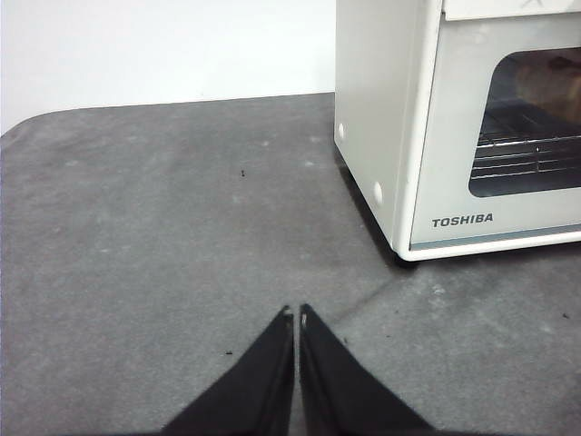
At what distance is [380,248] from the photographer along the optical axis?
335 millimetres

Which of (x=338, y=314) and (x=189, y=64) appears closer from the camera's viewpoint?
(x=338, y=314)

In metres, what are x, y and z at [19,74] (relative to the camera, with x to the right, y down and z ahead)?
(-0.421, -0.219, 0.625)

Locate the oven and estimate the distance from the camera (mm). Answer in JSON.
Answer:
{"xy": [427, 127], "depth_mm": 228}

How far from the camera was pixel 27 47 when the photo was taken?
607 mm

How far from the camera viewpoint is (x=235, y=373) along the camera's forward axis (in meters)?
0.082

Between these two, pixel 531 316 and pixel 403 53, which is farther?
pixel 531 316

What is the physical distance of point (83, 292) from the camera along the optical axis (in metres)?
0.304

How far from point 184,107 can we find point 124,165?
0.681 feet

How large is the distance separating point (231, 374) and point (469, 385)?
194 millimetres

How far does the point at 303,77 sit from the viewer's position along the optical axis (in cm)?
67.3

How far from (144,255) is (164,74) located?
409 mm

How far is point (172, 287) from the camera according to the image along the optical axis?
0.306 m

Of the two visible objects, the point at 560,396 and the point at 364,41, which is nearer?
the point at 560,396

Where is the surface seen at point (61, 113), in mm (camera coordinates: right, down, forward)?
(-372, -165, 653)

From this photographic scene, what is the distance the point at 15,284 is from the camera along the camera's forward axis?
1.033ft

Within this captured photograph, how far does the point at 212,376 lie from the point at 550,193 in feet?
0.788

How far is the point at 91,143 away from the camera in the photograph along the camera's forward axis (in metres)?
0.546
